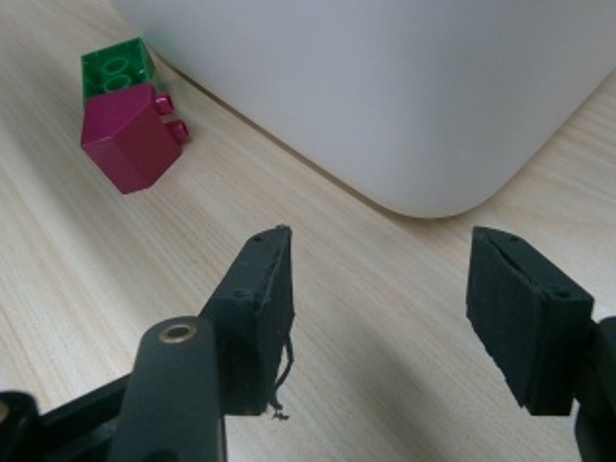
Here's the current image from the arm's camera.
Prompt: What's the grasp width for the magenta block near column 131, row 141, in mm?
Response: About 40 millimetres across.

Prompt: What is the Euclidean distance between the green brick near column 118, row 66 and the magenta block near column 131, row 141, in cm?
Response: That's roughly 6.6 centimetres.

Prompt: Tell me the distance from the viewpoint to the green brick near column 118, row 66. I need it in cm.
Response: 21.2 centimetres, roughly.

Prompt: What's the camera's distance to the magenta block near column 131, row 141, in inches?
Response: Somewhere near 6.8 inches.

